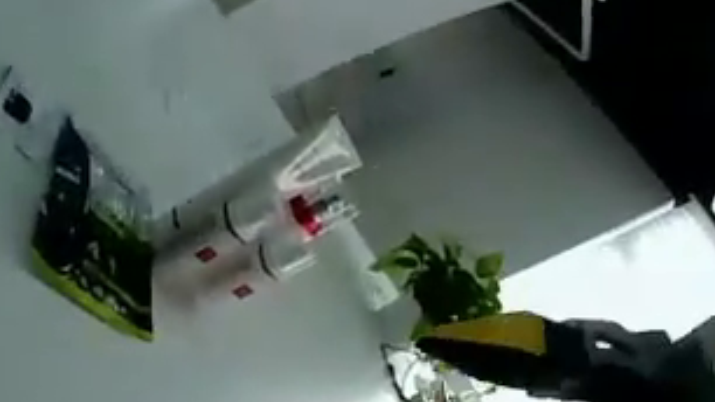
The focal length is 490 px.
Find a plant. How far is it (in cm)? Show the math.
Position in the image: (447, 283)
Edges: (398, 291), (503, 259)
Apparent size = √((503 − 398)² + (291 − 259)²) = 110 px
Real size ≈ 31.3 cm
Depth = focal length × real size / apparent size = 490 × 31.3 / 110 = 139.4 cm
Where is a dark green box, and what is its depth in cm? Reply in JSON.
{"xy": [92, 234], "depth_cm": 27.6}
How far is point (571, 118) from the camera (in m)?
3.395
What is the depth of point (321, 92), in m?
3.599
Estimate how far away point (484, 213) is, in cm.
313.3
